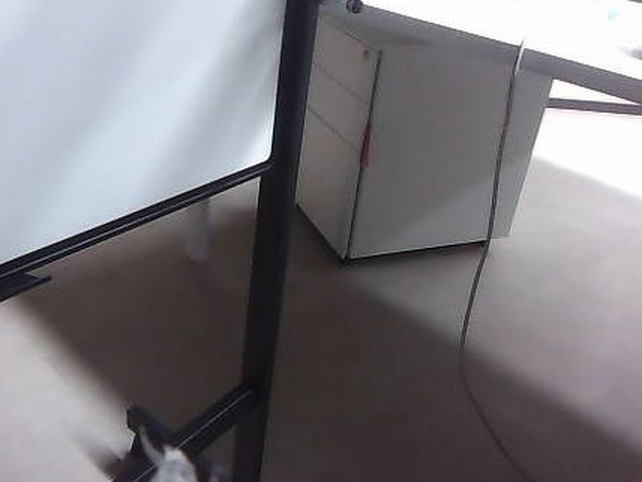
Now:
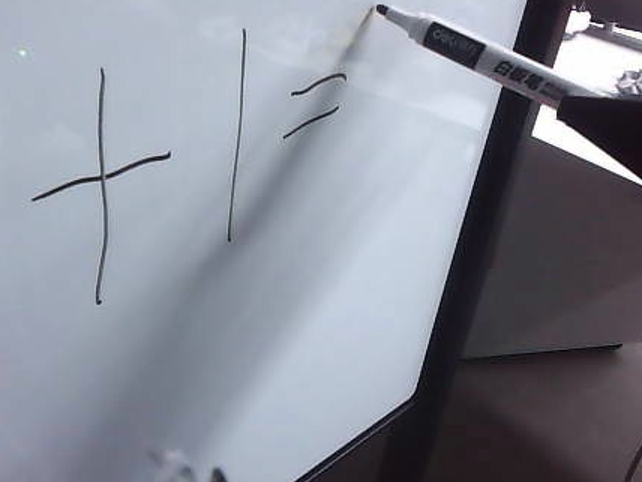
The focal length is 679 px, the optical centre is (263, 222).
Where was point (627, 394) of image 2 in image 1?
[494, 276]
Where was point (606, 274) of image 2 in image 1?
[466, 170]
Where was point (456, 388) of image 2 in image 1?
[347, 284]
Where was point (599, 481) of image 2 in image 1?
[471, 341]
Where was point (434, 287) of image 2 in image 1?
[268, 50]
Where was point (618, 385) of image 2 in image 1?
[486, 270]
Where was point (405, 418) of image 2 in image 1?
[265, 193]
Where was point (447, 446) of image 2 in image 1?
[340, 328]
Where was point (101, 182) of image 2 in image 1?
out of view
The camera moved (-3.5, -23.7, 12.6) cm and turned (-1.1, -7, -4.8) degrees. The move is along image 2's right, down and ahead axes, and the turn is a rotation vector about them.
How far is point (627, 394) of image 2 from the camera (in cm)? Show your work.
Same point in image 1: (494, 276)
Lens distortion: small
Without the rotation = (494, 276) rotated by (1.1, 7, 4.8) degrees = (585, 289)
Parallax in y = 289 - 394 = -105 px
Pixels from centre = 289 - 222 = 67 px
Depth = (focal length * move down - pixels from centre * move ahead) / parallax = (679 * (-23.7) - 67 * 12.6) / (-105) = (-16092.3 - 844.2) / (-105) = -16936.5 / (-105) = 161.3 cm
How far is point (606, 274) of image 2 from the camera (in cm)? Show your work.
Same point in image 1: (466, 170)
Lens distortion: small
Without the rotation = (466, 170) rotated by (1.1, 7, 4.8) degrees = (565, 176)
Parallax in y = 176 - 274 = -98 px
Pixels from centre = 176 - 222 = -46 px
Depth = (focal length * move down - pixels from centre * move ahead) / parallax = (679 * (-23.7) - (-46) * 12.6) / (-98) = (-16092.3 - (-579.6)) / (-98) = -15512.7 / (-98) = 158.3 cm
